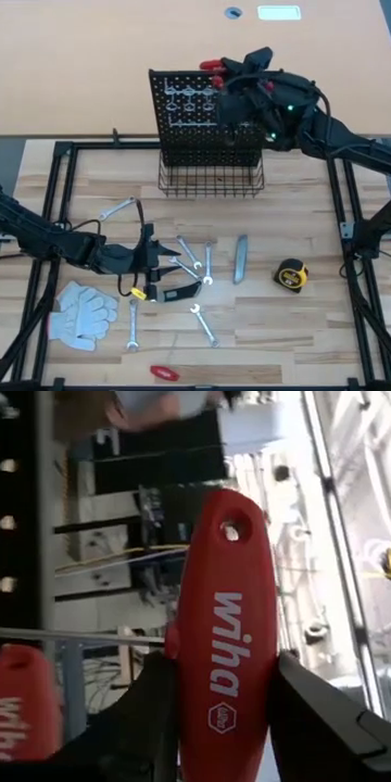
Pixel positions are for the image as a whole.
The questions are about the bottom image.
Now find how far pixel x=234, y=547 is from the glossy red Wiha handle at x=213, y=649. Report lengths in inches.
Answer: 0.9 in
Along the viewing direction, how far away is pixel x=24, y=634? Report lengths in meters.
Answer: 0.152 m
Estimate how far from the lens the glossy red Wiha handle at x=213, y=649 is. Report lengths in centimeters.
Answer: 9.4 cm
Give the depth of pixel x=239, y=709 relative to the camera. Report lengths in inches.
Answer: 3.7 in
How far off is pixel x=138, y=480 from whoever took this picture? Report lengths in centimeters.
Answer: 434.9 cm
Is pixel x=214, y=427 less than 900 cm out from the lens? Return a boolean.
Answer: True
